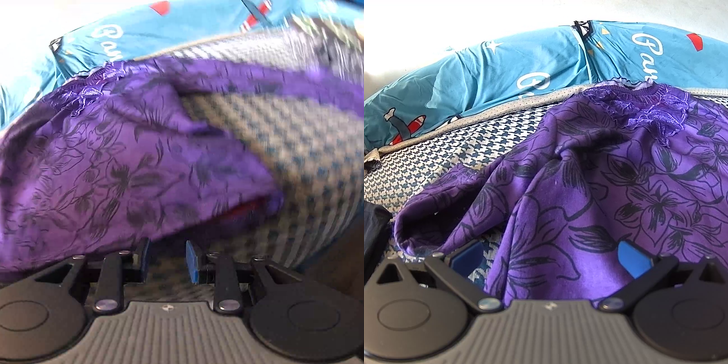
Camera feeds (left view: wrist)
Depth-wise, of point 267,142 and point 205,353, the nearer is point 205,353.
Between point 311,229 and point 238,81, the one closer to the camera is point 311,229.
Depth-wise, of point 252,199 and point 102,170, the nearer is point 252,199.
The distance from the camera to point 208,197 is 6.6 inches.
Point 238,81 and point 252,199 sit about 7.5 inches from each other.
Point 205,353 and point 267,142 are 7.5 inches apart.
